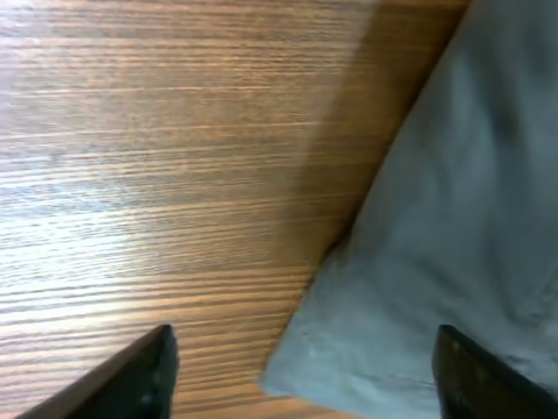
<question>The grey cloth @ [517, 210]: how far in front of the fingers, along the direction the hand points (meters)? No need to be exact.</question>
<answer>About 0.11 m, forward only.</answer>
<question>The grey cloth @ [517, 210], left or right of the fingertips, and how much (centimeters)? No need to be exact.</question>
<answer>Roughly 11 cm right.</answer>
